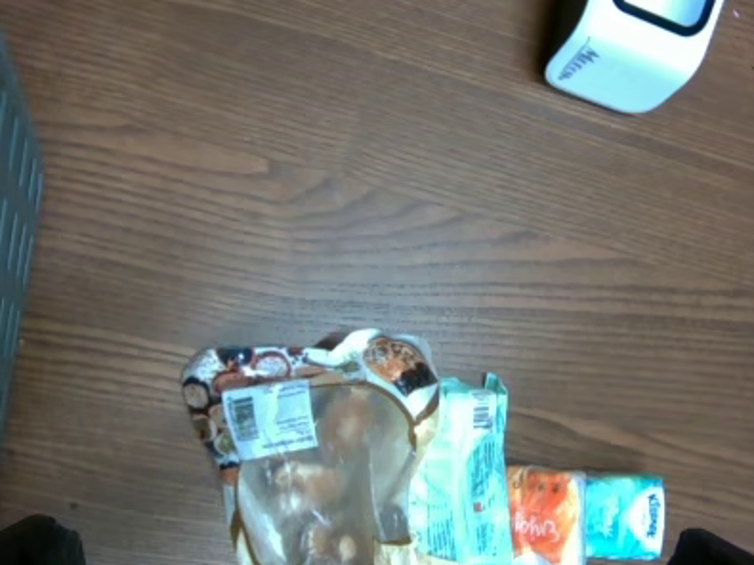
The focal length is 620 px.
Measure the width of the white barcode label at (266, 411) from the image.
4.8 centimetres
